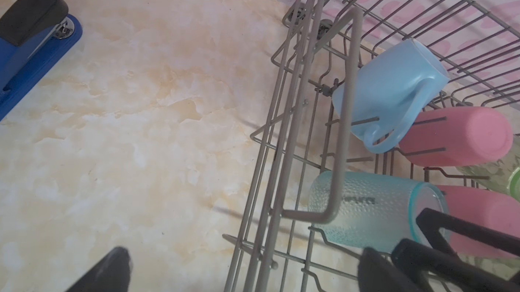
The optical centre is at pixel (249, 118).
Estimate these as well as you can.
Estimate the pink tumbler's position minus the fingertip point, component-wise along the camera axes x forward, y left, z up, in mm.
(197, -260, 37)
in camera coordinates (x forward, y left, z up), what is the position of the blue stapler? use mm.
(227, 214, 52)
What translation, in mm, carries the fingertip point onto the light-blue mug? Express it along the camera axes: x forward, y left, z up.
(174, -164, 89)
